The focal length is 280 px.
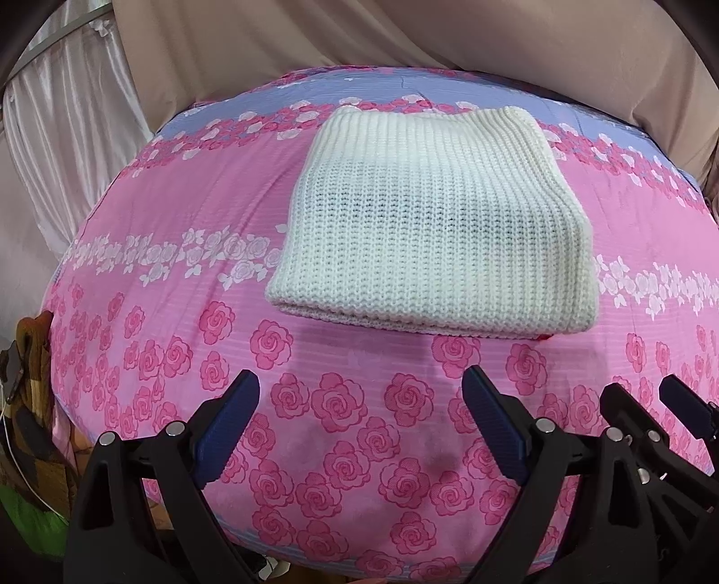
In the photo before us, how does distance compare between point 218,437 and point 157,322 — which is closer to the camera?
point 218,437

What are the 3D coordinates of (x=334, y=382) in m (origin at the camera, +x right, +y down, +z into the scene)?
(-0.018, 0.064, 0.188)

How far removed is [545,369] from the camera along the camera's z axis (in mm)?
172

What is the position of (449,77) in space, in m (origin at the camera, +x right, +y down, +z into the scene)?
(0.198, -0.471, 0.440)

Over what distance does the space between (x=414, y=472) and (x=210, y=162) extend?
461mm

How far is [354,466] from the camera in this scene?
0.521 feet

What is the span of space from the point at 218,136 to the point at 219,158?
95mm

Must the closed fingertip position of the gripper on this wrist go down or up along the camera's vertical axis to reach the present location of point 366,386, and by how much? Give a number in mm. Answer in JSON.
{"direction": "down", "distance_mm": 30}

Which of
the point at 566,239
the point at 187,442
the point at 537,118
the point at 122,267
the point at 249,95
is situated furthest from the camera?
the point at 249,95

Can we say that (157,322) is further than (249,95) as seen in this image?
No

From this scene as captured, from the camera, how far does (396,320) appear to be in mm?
172

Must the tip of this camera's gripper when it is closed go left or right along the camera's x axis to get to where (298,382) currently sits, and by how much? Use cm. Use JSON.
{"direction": "left", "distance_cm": 4.4}

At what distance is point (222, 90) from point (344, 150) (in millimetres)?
653

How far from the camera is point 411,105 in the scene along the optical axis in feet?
1.171

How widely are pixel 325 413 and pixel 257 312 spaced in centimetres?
9.9

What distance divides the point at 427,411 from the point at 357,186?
0.162 metres

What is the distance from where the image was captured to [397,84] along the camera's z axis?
0.404 metres

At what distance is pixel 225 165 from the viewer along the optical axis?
332 mm

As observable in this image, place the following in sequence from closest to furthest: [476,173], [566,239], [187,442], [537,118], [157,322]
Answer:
1. [187,442]
2. [566,239]
3. [476,173]
4. [157,322]
5. [537,118]

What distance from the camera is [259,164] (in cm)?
31.8

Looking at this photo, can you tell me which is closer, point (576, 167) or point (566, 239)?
point (566, 239)

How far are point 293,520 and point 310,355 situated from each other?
12.8 centimetres

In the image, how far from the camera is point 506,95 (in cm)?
37.4

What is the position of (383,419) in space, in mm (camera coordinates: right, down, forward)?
(17, 85, 172)

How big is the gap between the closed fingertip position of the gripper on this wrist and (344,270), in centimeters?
6.5

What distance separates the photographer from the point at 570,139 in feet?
0.995

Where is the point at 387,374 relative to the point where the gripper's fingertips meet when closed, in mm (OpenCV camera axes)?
(20, 22, 56)
